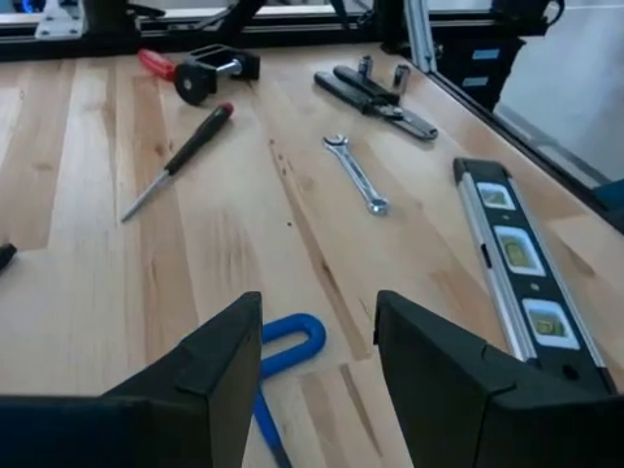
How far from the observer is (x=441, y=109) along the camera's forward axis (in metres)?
0.46

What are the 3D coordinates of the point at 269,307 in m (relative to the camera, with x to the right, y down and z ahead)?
(-0.025, 0.043, 0.246)

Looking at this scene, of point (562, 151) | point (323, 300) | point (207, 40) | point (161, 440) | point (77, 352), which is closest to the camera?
point (161, 440)

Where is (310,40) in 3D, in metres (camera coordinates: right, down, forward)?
(-0.004, -0.259, 0.566)

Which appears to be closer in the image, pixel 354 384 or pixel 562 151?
pixel 354 384

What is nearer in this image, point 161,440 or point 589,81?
point 161,440

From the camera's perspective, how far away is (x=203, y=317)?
236 mm

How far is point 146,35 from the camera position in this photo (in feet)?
1.63

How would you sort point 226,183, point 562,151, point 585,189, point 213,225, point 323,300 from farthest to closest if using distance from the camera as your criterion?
point 562,151, point 585,189, point 226,183, point 213,225, point 323,300

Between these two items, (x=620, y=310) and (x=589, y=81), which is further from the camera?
(x=589, y=81)

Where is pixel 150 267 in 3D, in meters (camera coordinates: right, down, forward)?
(-0.102, 0.021, 0.259)

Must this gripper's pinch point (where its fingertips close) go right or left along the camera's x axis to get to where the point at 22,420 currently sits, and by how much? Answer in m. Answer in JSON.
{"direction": "left", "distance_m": 0.027}

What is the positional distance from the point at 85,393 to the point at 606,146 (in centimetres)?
248.9

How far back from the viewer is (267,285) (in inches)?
10.18

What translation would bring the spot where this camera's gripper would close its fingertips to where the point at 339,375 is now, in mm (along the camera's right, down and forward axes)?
(11, 53, 109)

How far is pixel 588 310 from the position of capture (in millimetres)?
270

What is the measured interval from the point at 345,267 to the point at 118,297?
0.461 ft

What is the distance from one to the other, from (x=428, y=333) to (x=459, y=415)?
0.054 feet

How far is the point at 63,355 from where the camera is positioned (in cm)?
21.0

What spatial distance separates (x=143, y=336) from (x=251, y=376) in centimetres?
16.1

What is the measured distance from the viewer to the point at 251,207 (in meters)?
0.31

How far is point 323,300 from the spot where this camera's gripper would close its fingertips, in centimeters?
14.6

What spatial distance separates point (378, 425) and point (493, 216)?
0.18 meters

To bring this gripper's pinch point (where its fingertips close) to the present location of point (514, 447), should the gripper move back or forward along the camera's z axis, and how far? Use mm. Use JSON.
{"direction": "back", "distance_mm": 55}

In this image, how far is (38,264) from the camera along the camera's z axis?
251 millimetres

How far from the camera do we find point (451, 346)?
7.5 centimetres

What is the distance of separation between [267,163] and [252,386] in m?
0.28
